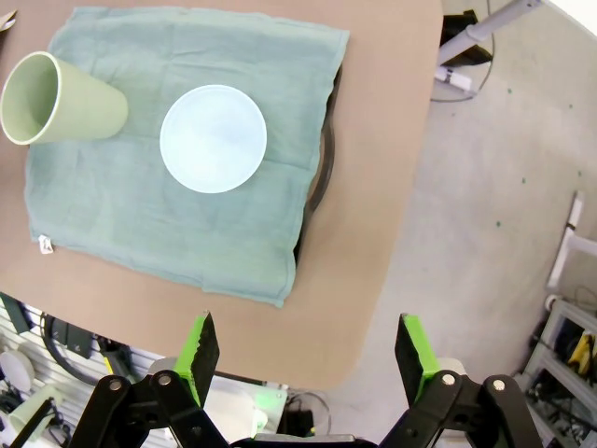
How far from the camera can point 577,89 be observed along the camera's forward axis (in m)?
1.212

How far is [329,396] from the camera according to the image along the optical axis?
1.508m

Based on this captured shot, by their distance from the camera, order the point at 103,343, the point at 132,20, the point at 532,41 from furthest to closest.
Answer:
1. the point at 532,41
2. the point at 103,343
3. the point at 132,20

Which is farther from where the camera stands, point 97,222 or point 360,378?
point 360,378

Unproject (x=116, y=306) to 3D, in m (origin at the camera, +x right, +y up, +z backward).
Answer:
(-0.269, -0.109, -0.430)

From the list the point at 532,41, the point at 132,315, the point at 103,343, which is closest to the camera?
the point at 132,315

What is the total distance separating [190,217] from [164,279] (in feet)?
0.319

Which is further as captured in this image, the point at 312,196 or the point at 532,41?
the point at 532,41

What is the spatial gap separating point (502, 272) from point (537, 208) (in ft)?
1.156

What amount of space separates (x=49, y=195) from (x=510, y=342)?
1911mm

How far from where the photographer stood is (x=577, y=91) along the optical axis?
121.5cm

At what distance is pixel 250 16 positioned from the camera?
35.8 cm

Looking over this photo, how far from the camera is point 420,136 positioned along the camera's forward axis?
394 mm

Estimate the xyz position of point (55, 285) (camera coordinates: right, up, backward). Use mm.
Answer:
(-383, -83, -422)

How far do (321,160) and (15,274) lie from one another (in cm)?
52.9

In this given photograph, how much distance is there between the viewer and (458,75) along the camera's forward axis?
3.908 ft

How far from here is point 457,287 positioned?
140.2 cm

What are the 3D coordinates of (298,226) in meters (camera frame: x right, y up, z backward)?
(-0.006, 0.006, -0.389)

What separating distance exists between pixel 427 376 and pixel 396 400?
169.3cm

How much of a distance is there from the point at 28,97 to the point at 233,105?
0.727 feet

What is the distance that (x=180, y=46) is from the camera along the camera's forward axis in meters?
0.350

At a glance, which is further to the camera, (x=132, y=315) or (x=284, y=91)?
(x=132, y=315)

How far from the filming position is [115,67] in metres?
0.358
